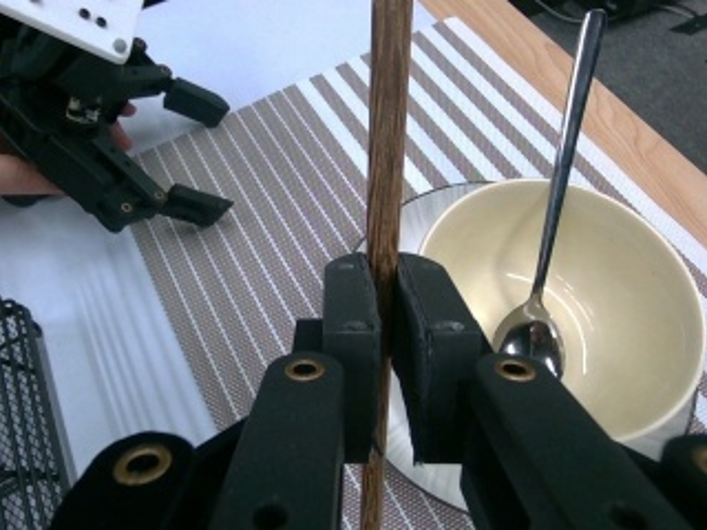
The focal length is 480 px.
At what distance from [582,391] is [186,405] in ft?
0.67

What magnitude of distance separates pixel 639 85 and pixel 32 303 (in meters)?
1.45

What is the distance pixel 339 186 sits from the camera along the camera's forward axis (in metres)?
0.32

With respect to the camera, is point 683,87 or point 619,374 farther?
point 683,87

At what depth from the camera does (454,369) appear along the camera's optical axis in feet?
0.25

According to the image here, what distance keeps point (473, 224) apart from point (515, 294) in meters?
0.05

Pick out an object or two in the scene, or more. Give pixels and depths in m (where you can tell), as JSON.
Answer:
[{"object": "single brown chopstick", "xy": [387, 142]}, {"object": "metal spoon", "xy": [557, 166], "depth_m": 0.225}, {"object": "bowl", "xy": [637, 288], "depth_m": 0.229}]

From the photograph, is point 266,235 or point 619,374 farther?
point 266,235

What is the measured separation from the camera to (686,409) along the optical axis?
0.23 meters

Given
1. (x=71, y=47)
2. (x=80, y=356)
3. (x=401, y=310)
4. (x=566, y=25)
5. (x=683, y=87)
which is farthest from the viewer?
(x=566, y=25)

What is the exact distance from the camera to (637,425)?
18.9cm

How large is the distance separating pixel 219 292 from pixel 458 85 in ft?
0.76

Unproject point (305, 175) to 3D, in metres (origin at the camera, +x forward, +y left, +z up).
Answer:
(0.326, 0.033, 0.061)

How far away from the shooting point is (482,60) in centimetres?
37.2

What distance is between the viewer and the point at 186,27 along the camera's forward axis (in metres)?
0.40

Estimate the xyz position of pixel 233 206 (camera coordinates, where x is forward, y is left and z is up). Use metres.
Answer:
(0.316, 0.080, 0.039)

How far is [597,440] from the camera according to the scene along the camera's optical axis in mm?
57

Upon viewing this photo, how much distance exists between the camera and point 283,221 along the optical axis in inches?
12.22
